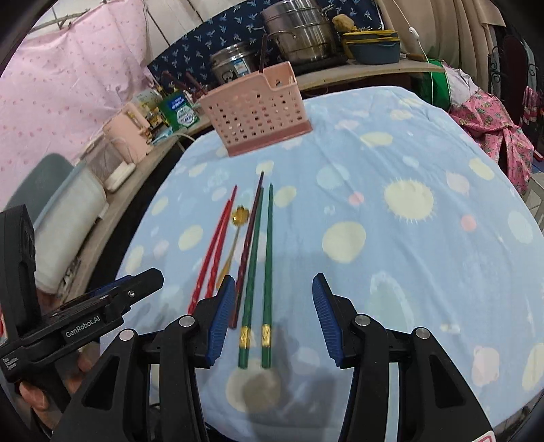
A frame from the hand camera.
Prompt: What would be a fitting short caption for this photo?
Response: Gripper over chopsticks on a polka-dot tablecloth

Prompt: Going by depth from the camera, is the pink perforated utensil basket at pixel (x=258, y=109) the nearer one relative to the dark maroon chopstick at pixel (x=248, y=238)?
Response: no

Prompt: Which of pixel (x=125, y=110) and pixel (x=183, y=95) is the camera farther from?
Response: I'd go with pixel (x=183, y=95).

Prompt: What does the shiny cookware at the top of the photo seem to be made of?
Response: It seems to be made of metal, probably stainless steel.

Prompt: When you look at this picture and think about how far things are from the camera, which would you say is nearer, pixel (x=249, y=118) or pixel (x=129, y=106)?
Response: pixel (x=249, y=118)

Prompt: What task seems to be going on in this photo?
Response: A gripper seems to be picking up or sorting chopsticks and other utensils laid on a table.

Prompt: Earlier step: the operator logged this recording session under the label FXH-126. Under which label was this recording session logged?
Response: FXH-126

